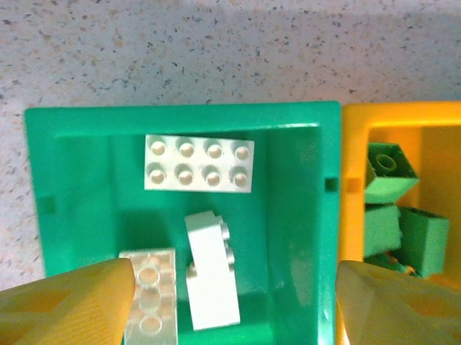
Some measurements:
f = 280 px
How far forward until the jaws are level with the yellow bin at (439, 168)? 0.103 meters
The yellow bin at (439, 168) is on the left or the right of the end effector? Right
